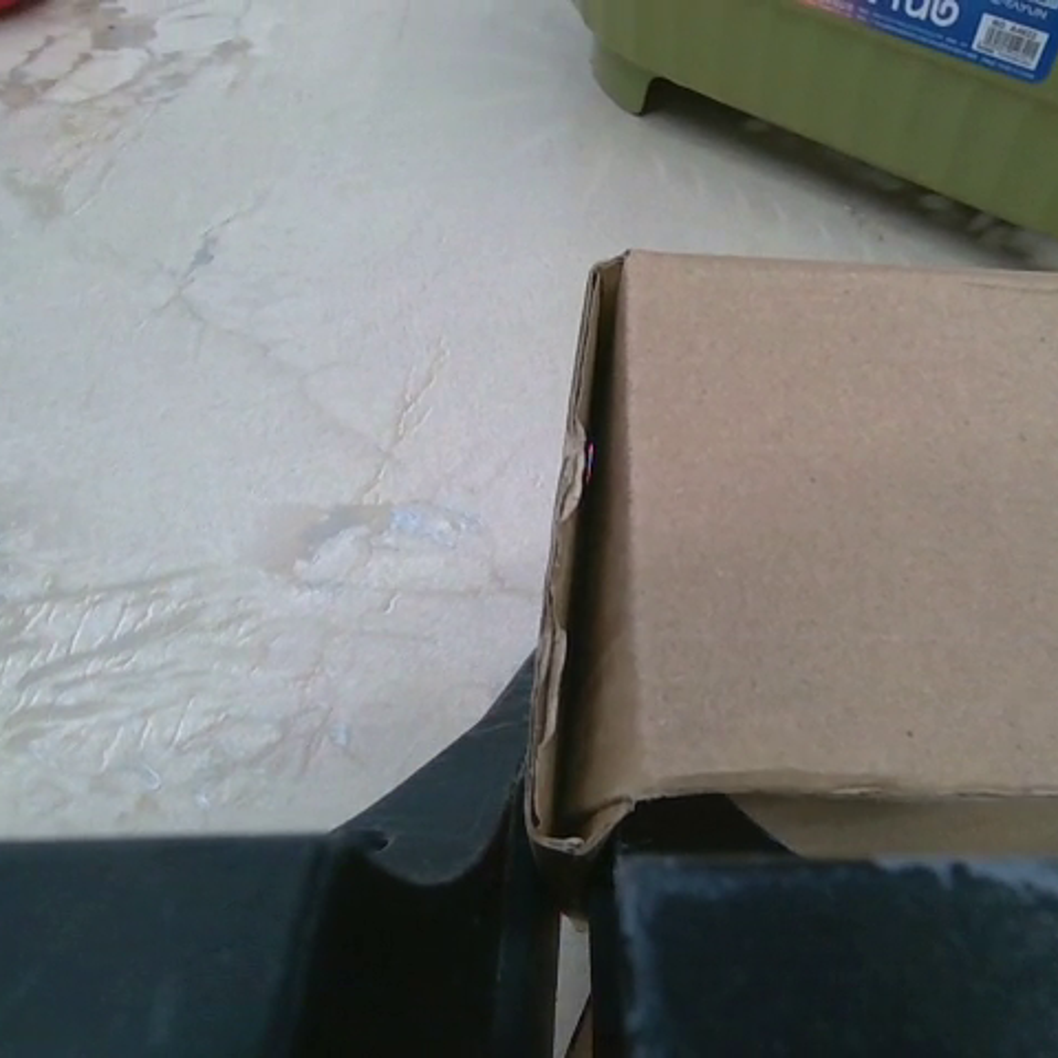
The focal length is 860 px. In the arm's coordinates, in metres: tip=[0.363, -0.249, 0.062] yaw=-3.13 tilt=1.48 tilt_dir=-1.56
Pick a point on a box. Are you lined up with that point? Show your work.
Box: at (940, 560)
Going straight down, the gripper lands at: (586, 678)
Offset right in the picture ≈ 0.033 m
Offset up in the picture ≈ -0.025 m, after correcting for the viewing angle (in raw pixels, the point is above the landing spot)
Picture right, in the arm's axes = (cos(yaw), sin(yaw)) = (cos(-3.13), sin(-3.13)) = (-1.000, -0.012)
Picture up, in the arm's axes = (-sin(yaw), cos(yaw)) = (0.012, -1.000)
Move = offset right × picture right + offset up × picture up = 0.033 × (-1.000, -0.012) + (-0.025) × (0.012, -1.000) = (-0.033, 0.025) m
New position = tip + move = (0.363, -0.249) + (-0.033, 0.025) = (0.330, -0.224) m
Length of the move = √((-0.033)² + 0.025²) = 0.041 m
Lined up (within 0.02 m)? 0.041 ≥ 0.02, so no
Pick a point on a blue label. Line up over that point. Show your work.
Blue label: at (1012, 38)
Going straight down, the gripper lands at: (586, 678)
Offset right in the picture ≈ 0.109 m
Offset up in the picture ≈ 0.175 m
Picture right, in the arm's axes = (cos(yaw), sin(yaw)) = (cos(-3.13), sin(-3.13)) = (-1.000, -0.012)
Picture up, in the arm's axes = (-sin(yaw), cos(yaw)) = (0.012, -1.000)
Move = offset right × picture right + offset up × picture up = 0.109 × (-1.000, -0.012) + 0.175 × (0.012, -1.000) = (-0.107, -0.176) m
New position = tip + move = (0.363, -0.249) + (-0.107, -0.176) = (0.256, -0.425) m
Length of the move = √((-0.107)² + (-0.176)²) = 0.206 m
Lined up already (within 0.02 m)? 0.206 ≥ 0.02, so no
